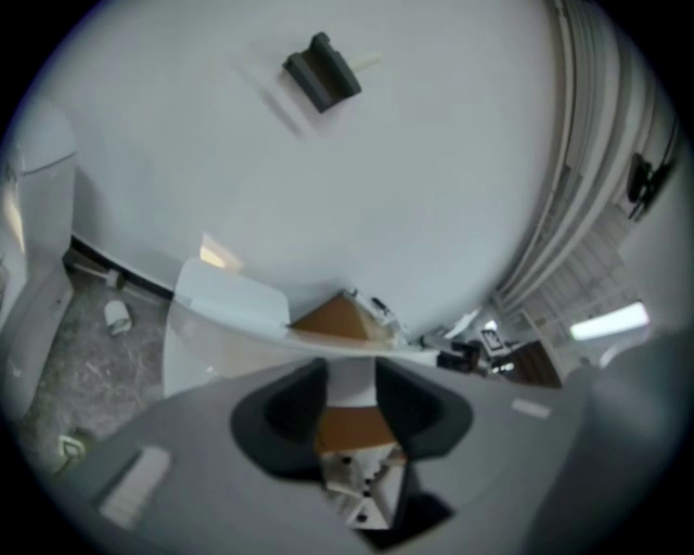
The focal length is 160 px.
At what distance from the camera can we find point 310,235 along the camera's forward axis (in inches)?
24.77

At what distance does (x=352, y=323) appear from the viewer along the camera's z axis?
84.3cm

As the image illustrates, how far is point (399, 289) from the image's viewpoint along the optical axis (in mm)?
1232

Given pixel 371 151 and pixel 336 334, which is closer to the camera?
pixel 371 151

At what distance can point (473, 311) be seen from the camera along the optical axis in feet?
11.872

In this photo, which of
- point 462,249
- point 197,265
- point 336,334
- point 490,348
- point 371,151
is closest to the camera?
point 490,348

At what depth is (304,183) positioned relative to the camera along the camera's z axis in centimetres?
47.0

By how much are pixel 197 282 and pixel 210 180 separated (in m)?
0.302

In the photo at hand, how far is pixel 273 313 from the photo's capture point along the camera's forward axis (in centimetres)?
55.7

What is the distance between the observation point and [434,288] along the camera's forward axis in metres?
1.466

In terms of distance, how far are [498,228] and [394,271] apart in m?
1.008

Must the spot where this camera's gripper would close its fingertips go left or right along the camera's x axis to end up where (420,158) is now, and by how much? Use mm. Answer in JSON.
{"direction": "right", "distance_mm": 253}

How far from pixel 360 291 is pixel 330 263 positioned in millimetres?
359

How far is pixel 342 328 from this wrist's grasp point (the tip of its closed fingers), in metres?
0.788

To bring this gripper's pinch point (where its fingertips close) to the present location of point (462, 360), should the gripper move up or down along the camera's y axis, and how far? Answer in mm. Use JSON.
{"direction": "down", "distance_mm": 90}

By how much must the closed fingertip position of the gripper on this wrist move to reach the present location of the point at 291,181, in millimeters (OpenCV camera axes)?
(-192, -357, 342)

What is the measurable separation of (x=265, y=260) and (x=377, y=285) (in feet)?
2.335

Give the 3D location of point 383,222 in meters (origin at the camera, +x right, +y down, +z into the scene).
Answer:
(0.147, -0.245, 0.691)

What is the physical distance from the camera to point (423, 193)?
62.7cm

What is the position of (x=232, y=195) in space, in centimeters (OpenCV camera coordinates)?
(-36.7, -25.8, 41.3)

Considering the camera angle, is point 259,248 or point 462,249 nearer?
point 259,248

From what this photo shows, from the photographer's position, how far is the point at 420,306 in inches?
67.40

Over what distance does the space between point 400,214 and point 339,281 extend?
475mm

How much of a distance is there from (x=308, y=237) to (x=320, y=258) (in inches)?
5.11

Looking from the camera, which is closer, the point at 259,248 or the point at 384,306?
the point at 259,248

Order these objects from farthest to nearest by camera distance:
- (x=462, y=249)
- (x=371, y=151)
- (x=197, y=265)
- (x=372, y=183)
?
(x=462, y=249), (x=372, y=183), (x=371, y=151), (x=197, y=265)

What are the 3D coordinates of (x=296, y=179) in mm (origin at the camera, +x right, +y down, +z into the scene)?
(-167, -310, 453)
